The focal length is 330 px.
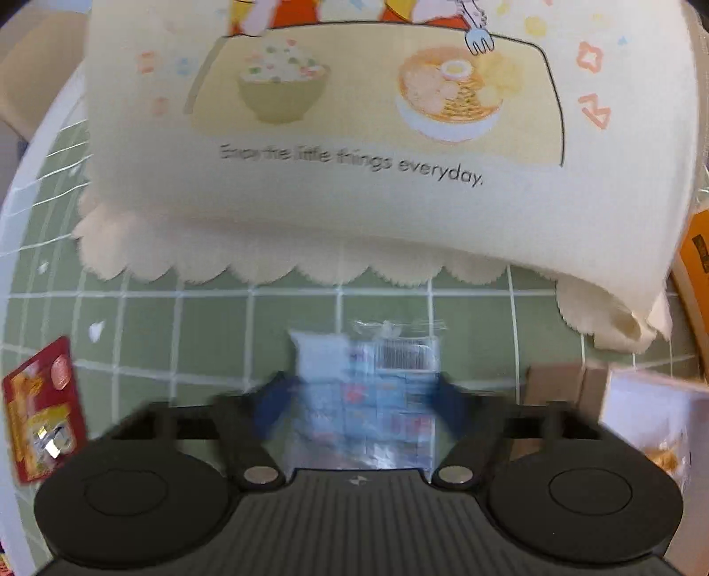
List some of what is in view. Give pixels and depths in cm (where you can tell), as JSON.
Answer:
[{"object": "orange box", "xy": [695, 261]}, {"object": "red packet", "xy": [42, 421]}, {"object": "blue-and-white snack packet", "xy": [368, 389], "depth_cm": 14.7}, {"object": "cream bag", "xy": [354, 132], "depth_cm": 12.0}]

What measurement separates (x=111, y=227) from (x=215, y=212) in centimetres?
9.6

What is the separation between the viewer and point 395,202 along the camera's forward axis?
139 millimetres

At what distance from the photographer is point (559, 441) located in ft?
0.199

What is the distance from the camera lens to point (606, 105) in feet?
0.278

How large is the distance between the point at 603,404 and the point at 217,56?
0.207m

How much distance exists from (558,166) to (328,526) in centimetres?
14.1

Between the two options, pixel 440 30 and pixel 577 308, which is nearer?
pixel 440 30

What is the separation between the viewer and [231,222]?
0.559 ft

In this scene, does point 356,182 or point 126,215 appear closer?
point 356,182

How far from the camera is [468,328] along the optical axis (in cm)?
16.7

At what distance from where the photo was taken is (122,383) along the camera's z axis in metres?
0.164

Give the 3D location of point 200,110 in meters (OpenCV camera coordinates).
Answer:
(-0.071, -0.086, 0.119)

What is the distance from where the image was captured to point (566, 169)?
0.108 metres

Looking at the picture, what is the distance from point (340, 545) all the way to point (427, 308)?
139 millimetres

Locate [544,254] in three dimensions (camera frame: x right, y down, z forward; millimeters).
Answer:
(89, -22, 138)

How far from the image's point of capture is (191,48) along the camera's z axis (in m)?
0.098
